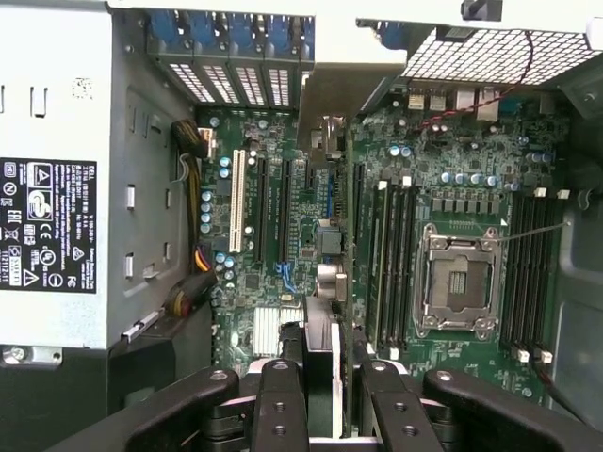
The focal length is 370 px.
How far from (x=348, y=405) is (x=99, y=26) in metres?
0.194

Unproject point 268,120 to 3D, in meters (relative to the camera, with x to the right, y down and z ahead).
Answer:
(-0.028, -0.095, 0.318)

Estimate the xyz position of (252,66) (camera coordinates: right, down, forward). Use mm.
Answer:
(-29, -98, 221)

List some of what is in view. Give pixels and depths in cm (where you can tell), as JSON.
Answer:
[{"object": "CPU socket", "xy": [459, 282], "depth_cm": 32.7}, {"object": "gpu", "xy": [335, 282]}]

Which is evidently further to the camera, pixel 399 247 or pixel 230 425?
pixel 399 247

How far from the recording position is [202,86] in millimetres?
262

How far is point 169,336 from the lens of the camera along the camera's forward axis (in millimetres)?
216

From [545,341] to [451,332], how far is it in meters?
0.086

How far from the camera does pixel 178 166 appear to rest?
282 mm

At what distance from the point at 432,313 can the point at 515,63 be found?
20.4 centimetres

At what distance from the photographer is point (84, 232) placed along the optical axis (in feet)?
0.586

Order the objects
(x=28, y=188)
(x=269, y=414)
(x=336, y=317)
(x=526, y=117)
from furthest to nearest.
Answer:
(x=526, y=117) > (x=28, y=188) > (x=336, y=317) > (x=269, y=414)

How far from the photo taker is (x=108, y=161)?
0.582 feet

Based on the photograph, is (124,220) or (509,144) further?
(509,144)

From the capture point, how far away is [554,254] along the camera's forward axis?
330mm

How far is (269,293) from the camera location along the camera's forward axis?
1.071 ft

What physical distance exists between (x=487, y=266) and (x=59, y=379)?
1.060ft

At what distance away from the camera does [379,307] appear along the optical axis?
0.325 metres
